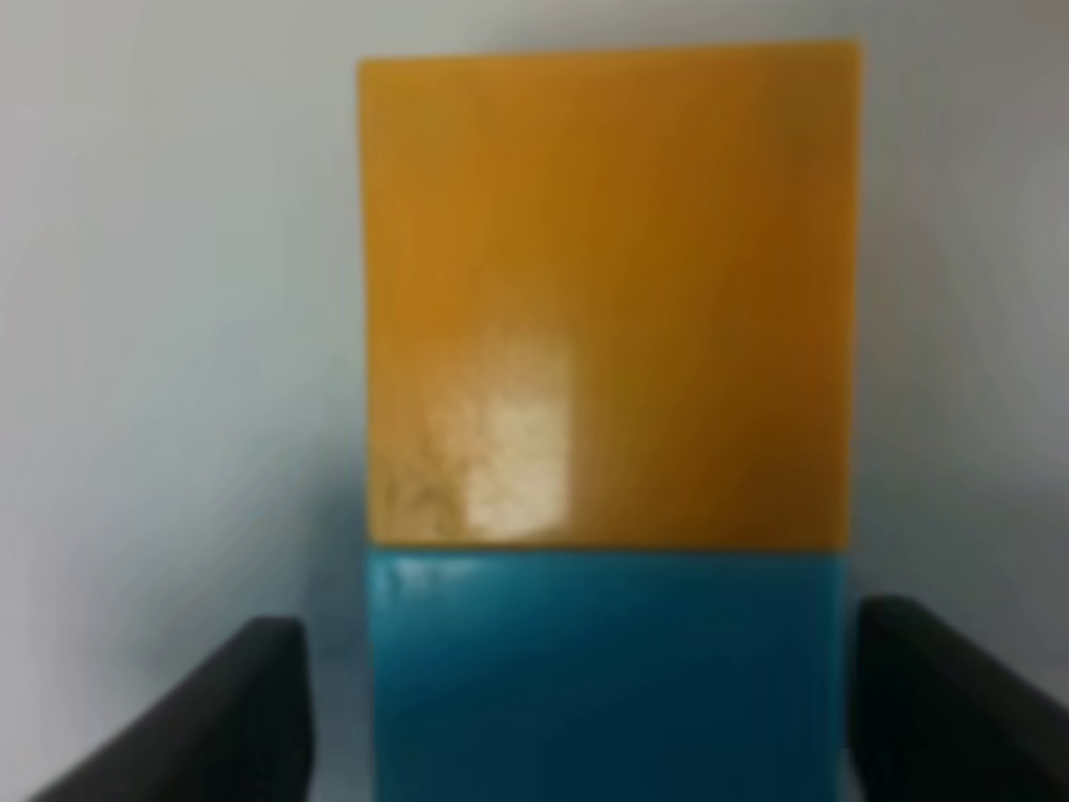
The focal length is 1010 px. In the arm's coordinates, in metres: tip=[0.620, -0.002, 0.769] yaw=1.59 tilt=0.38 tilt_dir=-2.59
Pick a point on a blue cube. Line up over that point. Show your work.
Blue cube: at (602, 659)
Where the gripper would land: (559, 655)
Gap right in the image ≈ 0.007 m
Gap up in the image ≈ 0.008 m
Image right, in the arm's axes = (cos(yaw), sin(yaw)) = (cos(1.59), sin(1.59)) = (-0.019, 1.000)
Image up, in the arm's axes = (-sin(yaw), cos(yaw)) = (-1.000, -0.019)
Move = gap right * image right + gap up * image up = 0.007 * (-0.019, 1.000) + 0.008 * (-1.000, -0.019) = (-0.008, 0.007) m
Goal = tip + move = (0.620, -0.002) + (-0.008, 0.007) = (0.612, 0.005) m
Length of the move = sqrt((-0.008)^2 + 0.007^2) = 0.011 m
Lined up already (within 0.02 m)? 0.011 < 0.02, so yes
